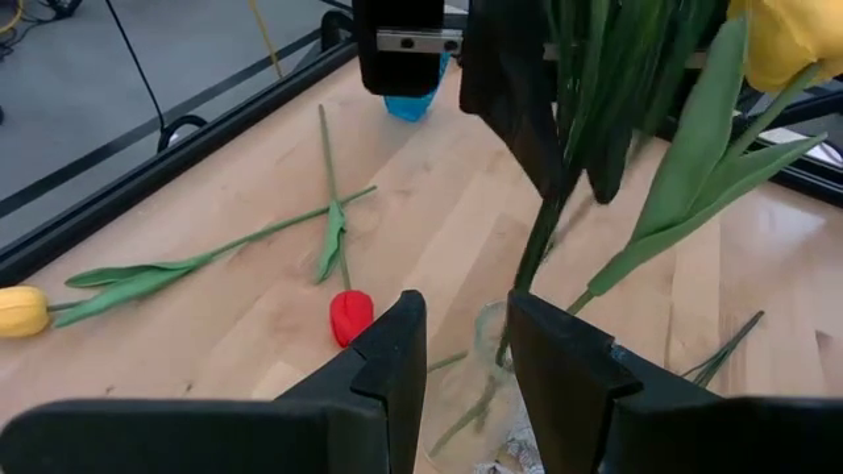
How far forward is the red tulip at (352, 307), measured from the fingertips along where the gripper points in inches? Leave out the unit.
7.8

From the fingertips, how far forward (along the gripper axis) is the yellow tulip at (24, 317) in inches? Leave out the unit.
6.3

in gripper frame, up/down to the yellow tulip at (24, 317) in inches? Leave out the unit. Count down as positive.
+3.7

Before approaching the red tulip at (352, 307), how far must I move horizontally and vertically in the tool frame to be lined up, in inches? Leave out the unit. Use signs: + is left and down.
[+2.7, +4.2]

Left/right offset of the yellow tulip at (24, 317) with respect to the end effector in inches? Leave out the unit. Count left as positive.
+11.4

